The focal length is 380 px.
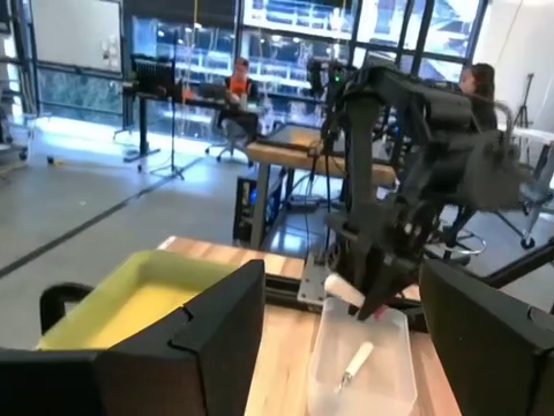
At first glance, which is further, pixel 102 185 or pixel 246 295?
pixel 102 185

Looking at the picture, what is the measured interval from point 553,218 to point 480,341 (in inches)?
168.91

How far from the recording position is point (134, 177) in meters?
3.744

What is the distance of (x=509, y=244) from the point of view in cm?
309.4

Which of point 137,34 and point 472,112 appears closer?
point 472,112

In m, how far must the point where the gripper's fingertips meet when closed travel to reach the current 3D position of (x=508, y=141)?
0.322

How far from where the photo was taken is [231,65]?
14.847 feet

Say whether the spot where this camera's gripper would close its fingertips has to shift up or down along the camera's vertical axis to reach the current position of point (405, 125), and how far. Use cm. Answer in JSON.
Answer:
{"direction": "up", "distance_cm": 11.5}

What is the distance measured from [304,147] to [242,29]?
304.2 centimetres

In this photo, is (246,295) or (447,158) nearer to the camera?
(246,295)

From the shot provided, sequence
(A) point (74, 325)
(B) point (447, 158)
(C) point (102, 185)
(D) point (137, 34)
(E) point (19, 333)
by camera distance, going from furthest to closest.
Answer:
(D) point (137, 34)
(C) point (102, 185)
(E) point (19, 333)
(A) point (74, 325)
(B) point (447, 158)

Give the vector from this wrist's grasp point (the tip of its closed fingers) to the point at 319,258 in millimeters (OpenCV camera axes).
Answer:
(71, 86, 680)

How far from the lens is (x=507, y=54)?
389.8 cm

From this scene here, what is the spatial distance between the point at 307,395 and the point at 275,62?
4453 mm

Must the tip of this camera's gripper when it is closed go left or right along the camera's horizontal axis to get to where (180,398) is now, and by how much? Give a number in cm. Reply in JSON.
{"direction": "left", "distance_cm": 3.3}

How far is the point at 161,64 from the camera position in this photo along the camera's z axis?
12.574 ft

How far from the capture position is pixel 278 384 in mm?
490

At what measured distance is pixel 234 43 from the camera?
14.622 ft

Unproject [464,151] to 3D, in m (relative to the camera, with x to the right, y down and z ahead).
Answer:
(0.185, -0.055, 0.354)

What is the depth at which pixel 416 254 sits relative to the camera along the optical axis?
0.411m

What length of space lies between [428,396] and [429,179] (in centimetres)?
30.5

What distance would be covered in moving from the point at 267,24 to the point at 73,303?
14.592 ft

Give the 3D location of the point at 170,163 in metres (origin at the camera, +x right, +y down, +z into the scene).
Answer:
(-1.156, -0.486, 4.211)

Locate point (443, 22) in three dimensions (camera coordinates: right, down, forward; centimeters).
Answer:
(192.2, -213.4, 414.4)

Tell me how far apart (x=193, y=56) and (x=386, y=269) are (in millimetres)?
4688

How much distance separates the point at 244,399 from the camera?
8.6cm

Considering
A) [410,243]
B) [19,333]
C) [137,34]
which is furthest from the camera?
[137,34]
